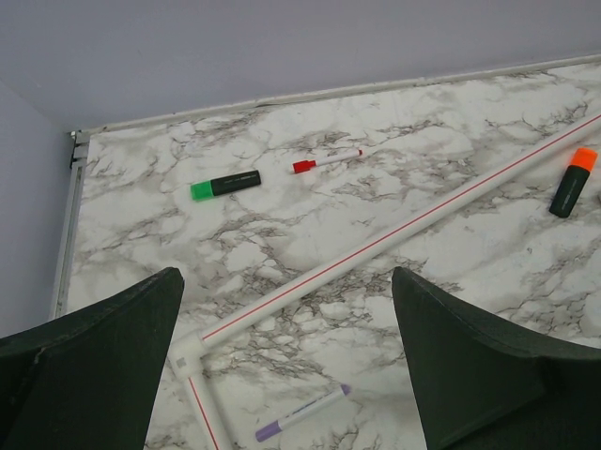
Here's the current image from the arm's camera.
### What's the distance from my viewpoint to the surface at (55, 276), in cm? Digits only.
56.9

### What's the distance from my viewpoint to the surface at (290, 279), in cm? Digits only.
49.9

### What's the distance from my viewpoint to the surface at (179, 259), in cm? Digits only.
52.7

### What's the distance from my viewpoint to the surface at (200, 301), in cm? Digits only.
50.2

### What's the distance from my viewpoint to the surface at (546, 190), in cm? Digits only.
50.1

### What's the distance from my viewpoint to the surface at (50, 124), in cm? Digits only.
61.6

